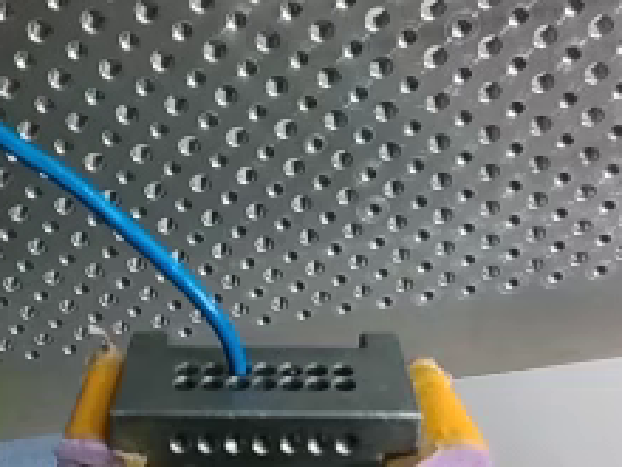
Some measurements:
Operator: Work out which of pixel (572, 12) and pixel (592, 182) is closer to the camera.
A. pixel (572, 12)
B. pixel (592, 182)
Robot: A
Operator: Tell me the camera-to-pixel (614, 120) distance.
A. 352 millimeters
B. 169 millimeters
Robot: A
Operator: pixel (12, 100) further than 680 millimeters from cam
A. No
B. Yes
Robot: A
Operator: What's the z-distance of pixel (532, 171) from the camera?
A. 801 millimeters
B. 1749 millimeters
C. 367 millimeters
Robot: C
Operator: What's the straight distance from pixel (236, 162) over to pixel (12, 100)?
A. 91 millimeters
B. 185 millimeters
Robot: A
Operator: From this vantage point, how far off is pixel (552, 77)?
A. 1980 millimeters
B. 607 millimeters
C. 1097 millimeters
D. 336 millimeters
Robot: D
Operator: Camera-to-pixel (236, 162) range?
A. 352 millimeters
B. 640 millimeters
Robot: A
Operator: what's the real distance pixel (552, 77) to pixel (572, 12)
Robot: 27 millimeters
